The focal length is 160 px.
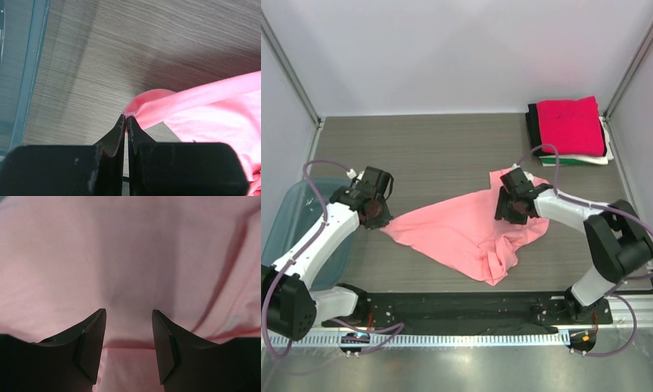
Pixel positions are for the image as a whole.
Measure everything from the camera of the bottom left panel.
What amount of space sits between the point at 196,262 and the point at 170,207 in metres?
0.047

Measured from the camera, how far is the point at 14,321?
0.210m

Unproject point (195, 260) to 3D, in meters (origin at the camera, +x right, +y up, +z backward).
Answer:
(0.052, 0.027, -0.129)

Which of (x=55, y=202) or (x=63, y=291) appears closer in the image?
(x=55, y=202)

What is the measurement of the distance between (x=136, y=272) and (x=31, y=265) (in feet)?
0.366

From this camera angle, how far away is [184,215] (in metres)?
0.117

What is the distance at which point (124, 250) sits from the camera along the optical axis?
0.452 ft

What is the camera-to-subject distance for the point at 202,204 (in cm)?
11.2

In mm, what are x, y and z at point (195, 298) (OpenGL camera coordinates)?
(58, -5, -143)

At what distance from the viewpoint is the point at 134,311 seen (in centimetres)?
16.3

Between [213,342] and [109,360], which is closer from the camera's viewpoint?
[213,342]

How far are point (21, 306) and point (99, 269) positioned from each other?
0.395 feet

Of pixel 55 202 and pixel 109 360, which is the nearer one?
pixel 55 202

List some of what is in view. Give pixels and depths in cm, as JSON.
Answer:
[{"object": "pink cloth", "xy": [122, 249], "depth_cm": 13.8}]

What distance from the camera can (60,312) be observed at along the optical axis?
18.5 cm

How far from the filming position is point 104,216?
0.130 meters

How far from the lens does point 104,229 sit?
0.134 metres

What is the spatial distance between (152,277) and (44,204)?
113 mm
